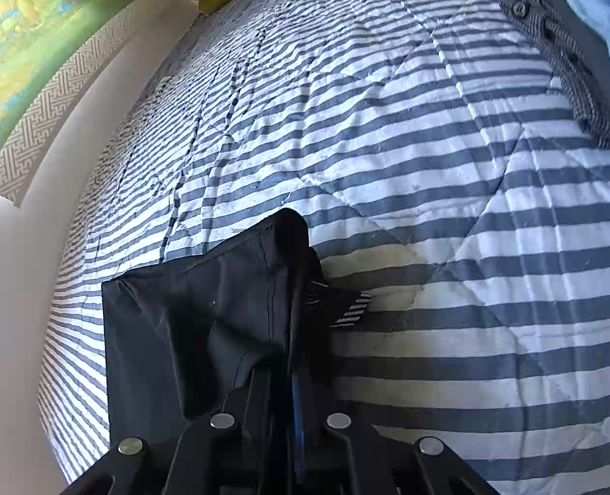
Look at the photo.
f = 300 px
Query: What is the depth value of the point at (121, 128)?
Result: 84.0 cm
Query: Give an estimate of the distance between the point at (289, 180) and the point at (62, 173).
Result: 97.9 cm
Query: Distance of the point at (193, 434) from the lens?
Result: 5.9 cm
Query: Camera distance of the point at (62, 173)?
Result: 74.1 cm
Query: How much more depth does the point at (108, 106) have than the point at (450, 348)?
Result: 80.1 cm
Query: Say the depth of the point at (139, 255).
Result: 31.4 cm
Query: Find the distance between the point at (450, 348) and the point at (121, 128).
Result: 110.5 cm
